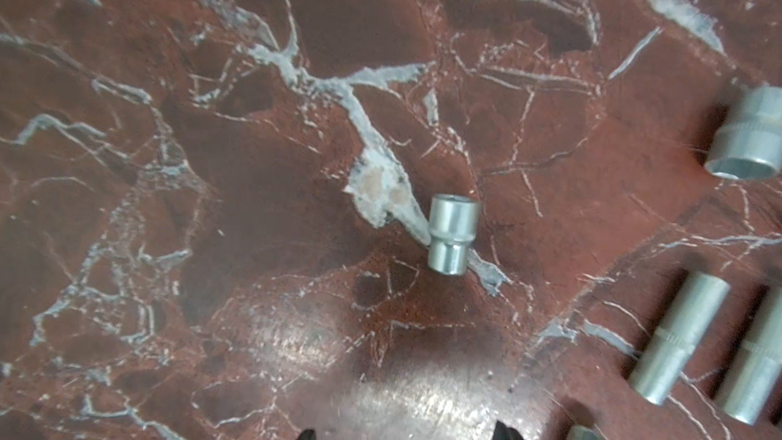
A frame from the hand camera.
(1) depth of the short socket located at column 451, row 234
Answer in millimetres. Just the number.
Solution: 112
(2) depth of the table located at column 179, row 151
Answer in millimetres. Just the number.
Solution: 119
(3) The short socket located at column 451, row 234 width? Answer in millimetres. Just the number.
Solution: 15
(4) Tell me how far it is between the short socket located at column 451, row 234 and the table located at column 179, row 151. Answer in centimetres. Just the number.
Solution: 9.6
